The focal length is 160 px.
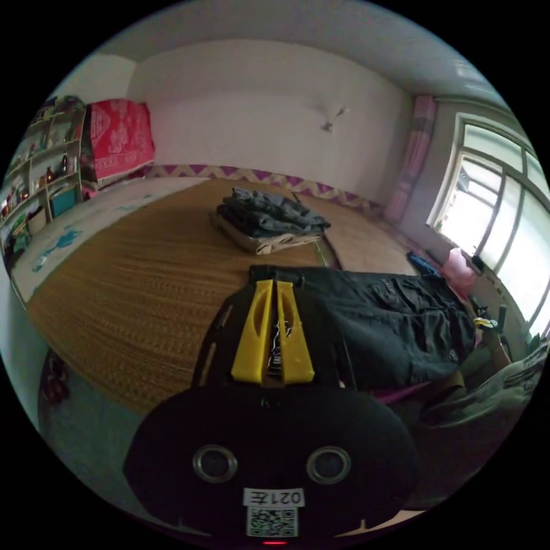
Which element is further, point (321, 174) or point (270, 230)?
point (321, 174)

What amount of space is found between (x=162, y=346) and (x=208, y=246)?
41.6cm

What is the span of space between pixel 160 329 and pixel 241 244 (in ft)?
1.334

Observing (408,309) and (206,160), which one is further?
(206,160)

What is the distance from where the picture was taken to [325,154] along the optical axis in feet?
5.881

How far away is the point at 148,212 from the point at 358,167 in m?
2.622

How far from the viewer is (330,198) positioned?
222.4 cm

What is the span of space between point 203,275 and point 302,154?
7.338ft

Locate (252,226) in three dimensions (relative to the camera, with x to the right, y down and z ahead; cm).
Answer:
(-9.2, -20.7, 59.1)

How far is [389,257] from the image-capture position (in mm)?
1002

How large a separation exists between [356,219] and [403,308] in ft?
4.738

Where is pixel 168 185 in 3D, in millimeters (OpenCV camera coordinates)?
(-1134, -995, 1306)

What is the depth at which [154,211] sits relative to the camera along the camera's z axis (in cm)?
76.8

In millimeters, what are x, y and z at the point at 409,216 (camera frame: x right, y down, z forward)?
(1978, -952, 1827)

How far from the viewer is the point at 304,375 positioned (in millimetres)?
61

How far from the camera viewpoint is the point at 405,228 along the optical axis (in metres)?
1.911

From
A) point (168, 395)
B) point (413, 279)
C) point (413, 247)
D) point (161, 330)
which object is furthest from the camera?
point (413, 247)

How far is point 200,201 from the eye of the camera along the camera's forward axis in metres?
1.007

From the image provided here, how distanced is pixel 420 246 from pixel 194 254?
2.612 m

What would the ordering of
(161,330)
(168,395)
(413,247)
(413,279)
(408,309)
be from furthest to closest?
(413,247), (413,279), (408,309), (161,330), (168,395)

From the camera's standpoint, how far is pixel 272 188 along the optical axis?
6.247ft

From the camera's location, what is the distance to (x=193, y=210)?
84.7 centimetres
